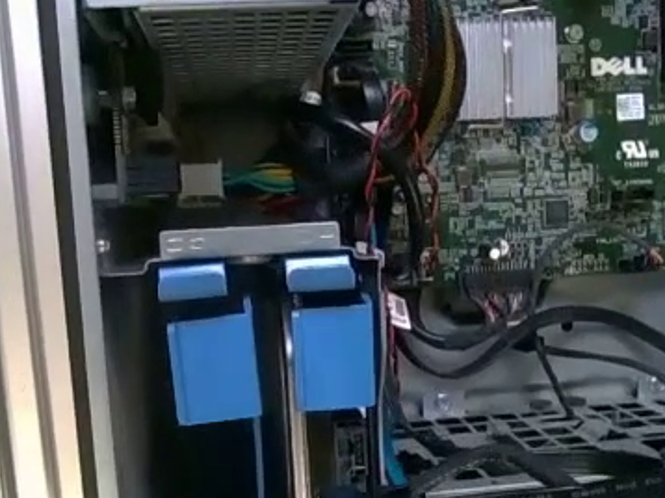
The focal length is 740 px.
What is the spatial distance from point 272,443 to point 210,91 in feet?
0.457

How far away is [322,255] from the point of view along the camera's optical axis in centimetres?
18.2

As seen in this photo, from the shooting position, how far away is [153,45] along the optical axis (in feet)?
0.653

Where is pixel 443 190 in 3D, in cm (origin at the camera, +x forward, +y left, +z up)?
(32.6, -4.8, 2.5)

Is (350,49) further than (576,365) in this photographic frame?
No

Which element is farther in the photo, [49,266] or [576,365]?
[576,365]

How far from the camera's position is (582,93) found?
33.4 centimetres

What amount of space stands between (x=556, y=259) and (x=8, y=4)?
0.865ft

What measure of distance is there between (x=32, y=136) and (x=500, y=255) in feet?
0.693

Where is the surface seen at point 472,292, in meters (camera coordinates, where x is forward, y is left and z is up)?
(0.328, -0.062, -0.020)

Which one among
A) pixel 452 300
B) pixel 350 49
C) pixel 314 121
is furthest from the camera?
pixel 452 300

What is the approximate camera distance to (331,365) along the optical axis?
182 millimetres

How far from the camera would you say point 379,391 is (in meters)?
0.189

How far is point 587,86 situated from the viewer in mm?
334

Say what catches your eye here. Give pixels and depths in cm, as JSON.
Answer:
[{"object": "disk", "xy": [216, 366], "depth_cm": 17.9}, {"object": "circuit board", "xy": [606, 117], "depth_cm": 33.6}]

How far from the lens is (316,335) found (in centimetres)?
18.2

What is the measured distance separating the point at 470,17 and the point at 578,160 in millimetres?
79

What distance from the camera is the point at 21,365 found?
0.316 m
